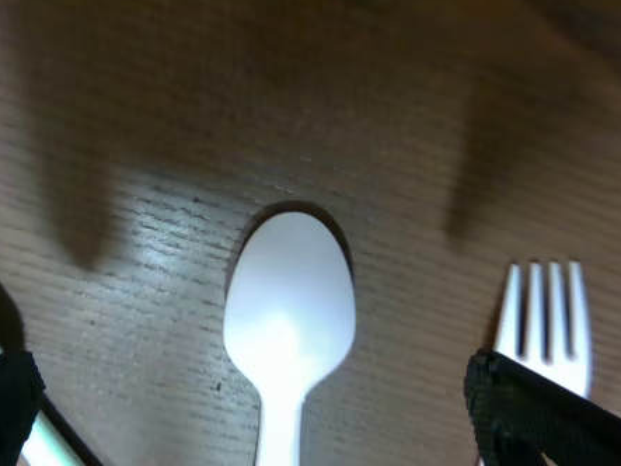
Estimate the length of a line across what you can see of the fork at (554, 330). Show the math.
Physical span: about 2.3 cm
Edges: (497, 332), (588, 329)
Span in the image = sqrt((588 - 497)^2 + (332 - 329)^2) = 91 px
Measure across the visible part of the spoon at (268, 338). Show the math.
Physical span: about 3.3 cm
Edges: (224, 338), (352, 338)
Span in the image = 352 - 224 = 128 px
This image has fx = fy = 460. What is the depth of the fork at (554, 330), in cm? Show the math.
Distance = focal length * physical span / span in the image = 460 * 2.3 / 91 = 11.6 cm
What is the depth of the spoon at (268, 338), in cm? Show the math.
Distance = focal length * physical span / span in the image = 460 * 3.3 / 128 = 11.9 cm
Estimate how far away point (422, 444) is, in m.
0.143
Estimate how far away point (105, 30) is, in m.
0.094
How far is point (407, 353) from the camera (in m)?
0.128
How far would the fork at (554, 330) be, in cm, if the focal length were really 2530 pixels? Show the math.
Distance = focal length * physical span / span in the image = 2530 * 2.3 / 91 = 63.9 cm
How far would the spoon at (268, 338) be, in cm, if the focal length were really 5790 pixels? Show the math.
Distance = focal length * physical span / span in the image = 5790 * 3.3 / 128 = 149.3 cm
